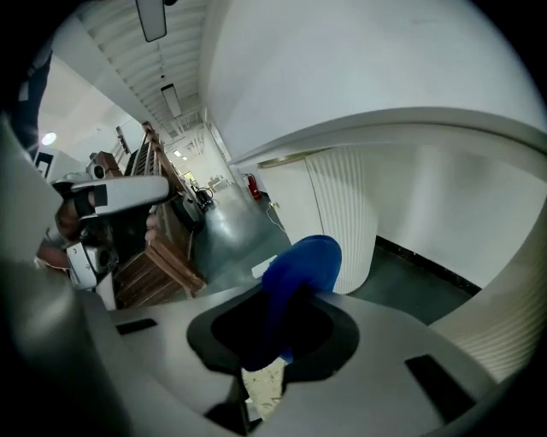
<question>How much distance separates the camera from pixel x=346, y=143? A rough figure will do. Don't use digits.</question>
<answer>ten centimetres</answer>
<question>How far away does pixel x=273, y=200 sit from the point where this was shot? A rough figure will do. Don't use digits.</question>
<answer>forty centimetres</answer>
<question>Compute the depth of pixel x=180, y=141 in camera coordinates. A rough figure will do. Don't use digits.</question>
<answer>three hundred nineteen centimetres</answer>
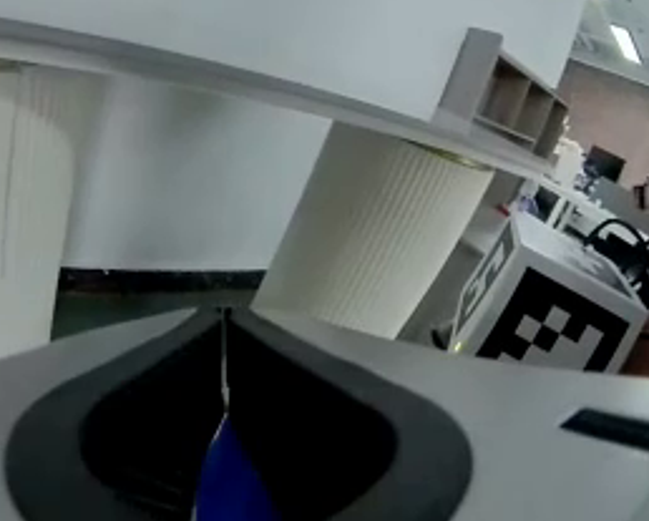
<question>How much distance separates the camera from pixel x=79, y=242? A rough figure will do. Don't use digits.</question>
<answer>eighty-two centimetres</answer>
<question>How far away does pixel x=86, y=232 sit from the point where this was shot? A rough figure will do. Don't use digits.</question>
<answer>eighty-two centimetres</answer>
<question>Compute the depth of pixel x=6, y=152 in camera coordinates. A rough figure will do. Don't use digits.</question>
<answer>twenty-three centimetres</answer>
